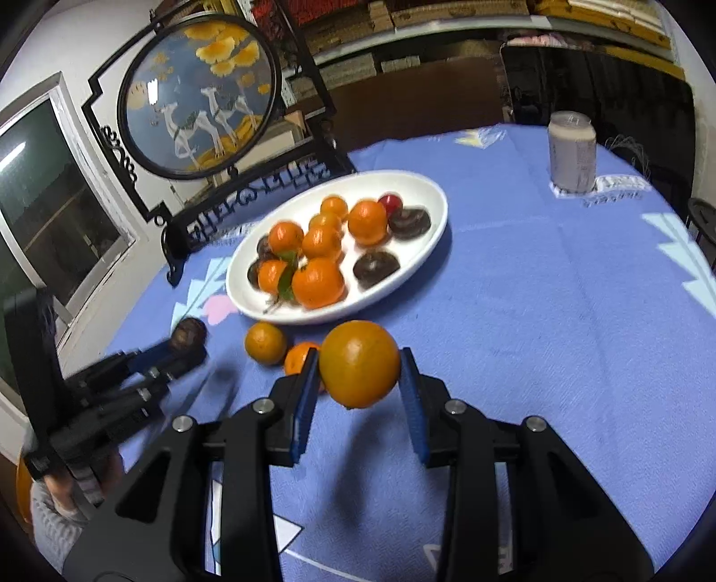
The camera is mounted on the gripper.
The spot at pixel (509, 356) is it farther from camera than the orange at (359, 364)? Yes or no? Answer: Yes
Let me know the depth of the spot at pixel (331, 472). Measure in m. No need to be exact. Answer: Roughly 0.15 metres from the viewpoint.
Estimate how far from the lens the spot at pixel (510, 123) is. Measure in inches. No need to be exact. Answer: 31 inches from the camera.
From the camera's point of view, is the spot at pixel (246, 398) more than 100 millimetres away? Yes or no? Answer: Yes
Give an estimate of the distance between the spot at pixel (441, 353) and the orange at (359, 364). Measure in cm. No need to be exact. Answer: About 10 centimetres, straight-line.
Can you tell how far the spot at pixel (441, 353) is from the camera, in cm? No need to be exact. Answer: The depth is 18 centimetres.
